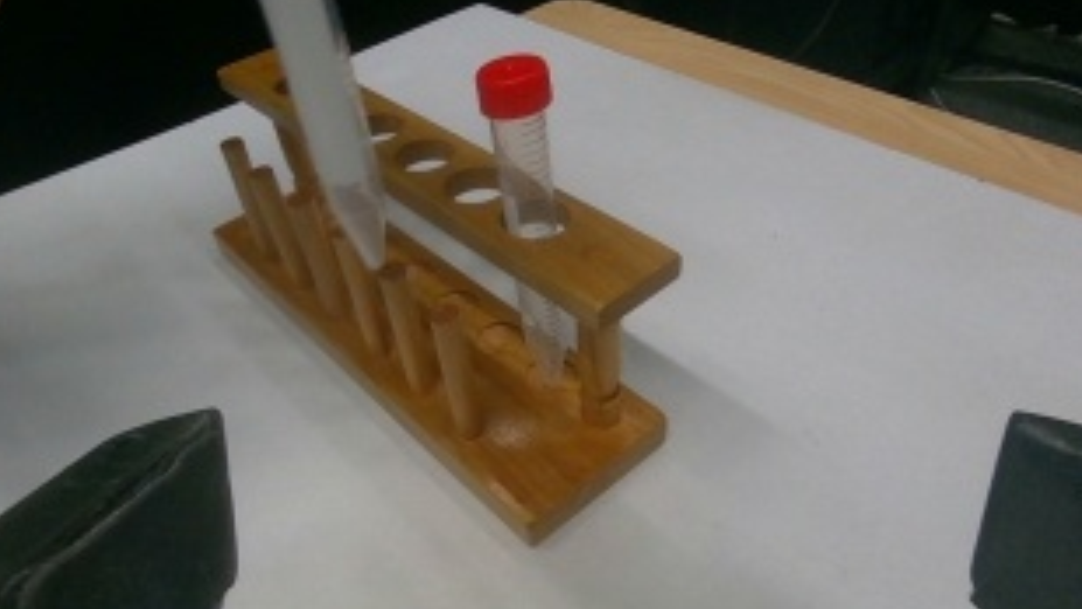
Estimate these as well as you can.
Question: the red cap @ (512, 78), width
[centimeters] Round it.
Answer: The red cap @ (512, 78) has a width of 2 cm.

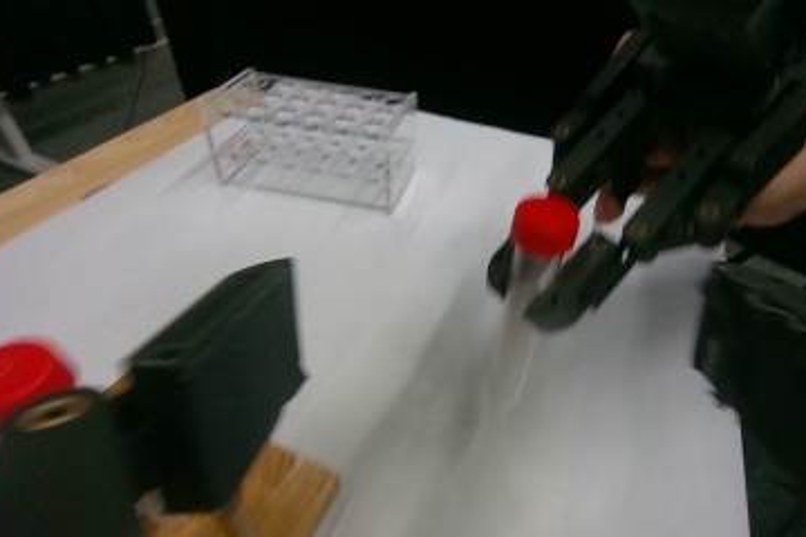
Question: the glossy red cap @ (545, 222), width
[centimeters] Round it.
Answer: The glossy red cap @ (545, 222) has a width of 2 cm.

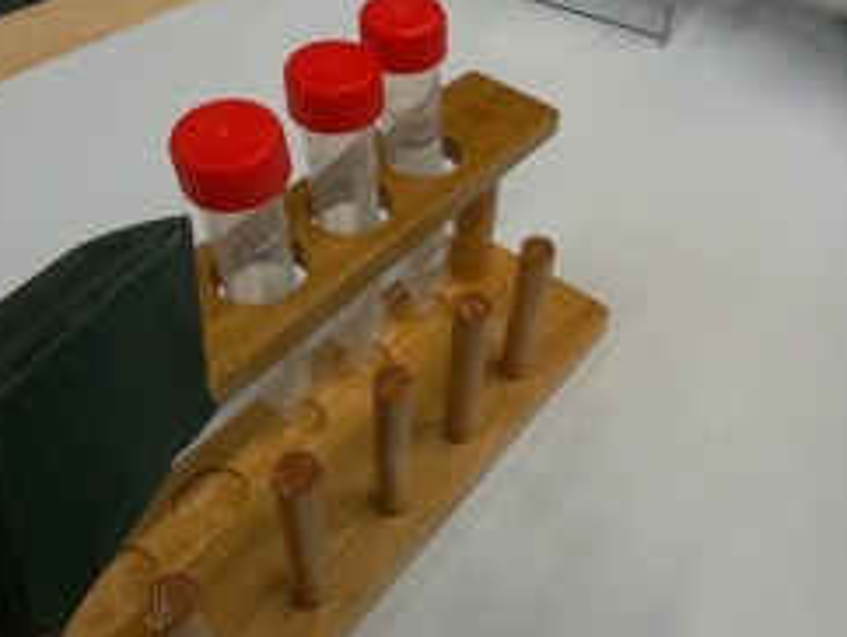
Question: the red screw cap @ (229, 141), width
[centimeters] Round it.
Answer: The red screw cap @ (229, 141) has a width of 2 cm.

